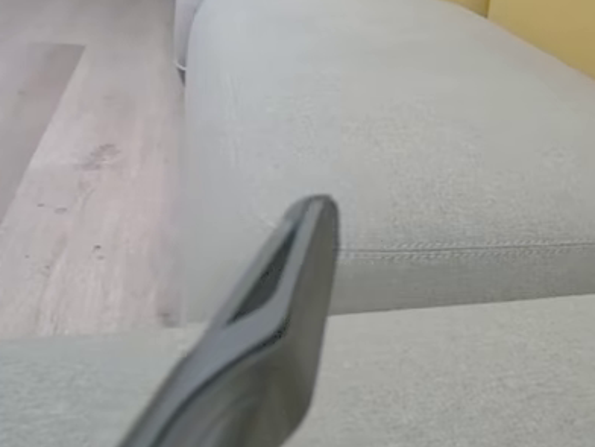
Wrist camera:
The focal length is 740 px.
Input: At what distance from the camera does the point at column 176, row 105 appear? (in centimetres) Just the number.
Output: 180.6
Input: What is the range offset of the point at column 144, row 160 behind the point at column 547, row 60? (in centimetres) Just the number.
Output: 46.4
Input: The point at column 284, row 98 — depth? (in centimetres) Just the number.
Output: 76.3
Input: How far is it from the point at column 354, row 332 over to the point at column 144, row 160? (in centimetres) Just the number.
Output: 118.4
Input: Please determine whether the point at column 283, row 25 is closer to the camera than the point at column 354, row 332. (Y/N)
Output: N
